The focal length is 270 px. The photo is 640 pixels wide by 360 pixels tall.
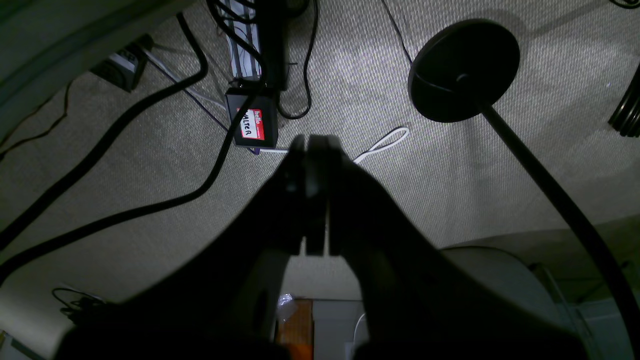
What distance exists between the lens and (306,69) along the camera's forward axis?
0.59 meters

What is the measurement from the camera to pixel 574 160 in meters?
0.78

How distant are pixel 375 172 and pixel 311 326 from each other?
1.04 metres

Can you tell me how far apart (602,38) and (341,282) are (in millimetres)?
1214

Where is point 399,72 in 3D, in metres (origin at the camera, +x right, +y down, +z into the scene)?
(0.172, -0.236, 0.598)

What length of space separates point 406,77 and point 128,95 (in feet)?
2.10

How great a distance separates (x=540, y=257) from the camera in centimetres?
116.2

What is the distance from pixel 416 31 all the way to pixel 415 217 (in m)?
0.62

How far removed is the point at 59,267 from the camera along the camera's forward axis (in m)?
1.22

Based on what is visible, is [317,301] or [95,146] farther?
[317,301]

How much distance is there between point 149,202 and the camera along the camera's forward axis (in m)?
0.91

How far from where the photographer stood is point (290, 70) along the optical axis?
0.59 m

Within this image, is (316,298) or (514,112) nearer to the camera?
(514,112)

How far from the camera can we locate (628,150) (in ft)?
2.46

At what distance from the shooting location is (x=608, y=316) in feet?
4.74

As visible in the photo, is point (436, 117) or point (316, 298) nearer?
point (436, 117)

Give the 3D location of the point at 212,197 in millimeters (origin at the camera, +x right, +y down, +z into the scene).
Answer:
(-353, 57, 897)

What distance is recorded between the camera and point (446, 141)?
73.1cm

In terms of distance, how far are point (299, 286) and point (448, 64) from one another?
1.19 metres

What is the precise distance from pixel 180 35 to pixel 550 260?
156.7 cm

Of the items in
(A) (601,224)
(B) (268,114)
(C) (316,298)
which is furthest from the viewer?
(C) (316,298)

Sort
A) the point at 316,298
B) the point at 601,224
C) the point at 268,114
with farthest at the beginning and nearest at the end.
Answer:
the point at 316,298
the point at 601,224
the point at 268,114

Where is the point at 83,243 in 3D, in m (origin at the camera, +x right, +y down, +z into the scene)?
(-0.956, 0.254, 1.096)
